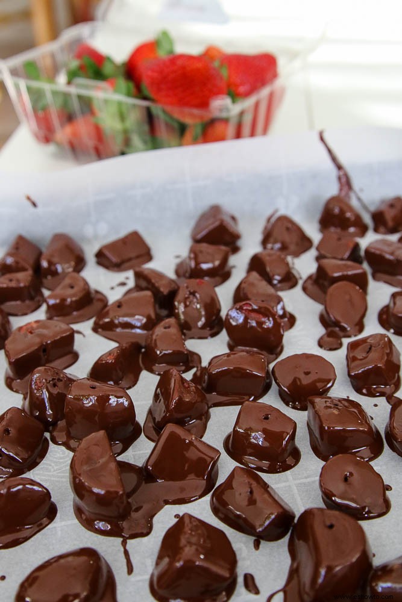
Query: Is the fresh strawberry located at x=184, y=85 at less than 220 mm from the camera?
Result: Nope.
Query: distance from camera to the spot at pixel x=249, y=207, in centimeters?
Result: 53.1 cm.
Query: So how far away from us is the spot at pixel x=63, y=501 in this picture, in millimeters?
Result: 384 mm.
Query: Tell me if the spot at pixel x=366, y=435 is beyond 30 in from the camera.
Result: Nope.
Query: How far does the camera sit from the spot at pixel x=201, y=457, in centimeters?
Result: 38.3 cm.
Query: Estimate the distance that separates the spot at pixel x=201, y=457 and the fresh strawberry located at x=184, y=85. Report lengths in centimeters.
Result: 21.7 cm.
